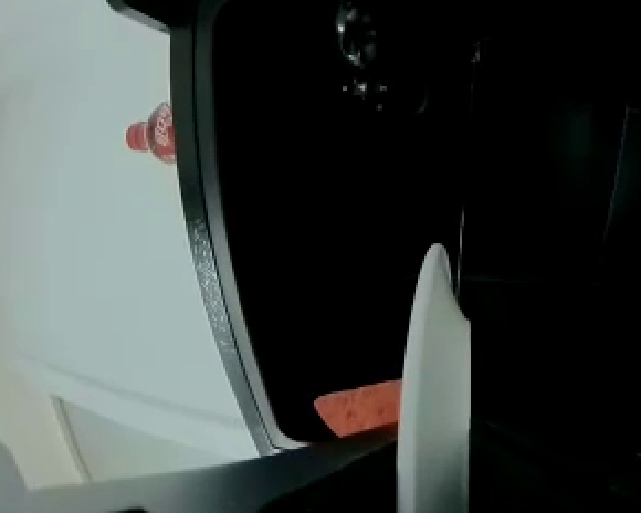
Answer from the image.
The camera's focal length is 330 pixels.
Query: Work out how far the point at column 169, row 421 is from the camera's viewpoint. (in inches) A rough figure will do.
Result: 36 inches.
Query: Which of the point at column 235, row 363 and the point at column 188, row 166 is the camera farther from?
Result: The point at column 235, row 363.
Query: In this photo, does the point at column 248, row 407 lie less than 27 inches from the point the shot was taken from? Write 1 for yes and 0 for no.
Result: 1
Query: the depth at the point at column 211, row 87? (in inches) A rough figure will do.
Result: 8 inches.
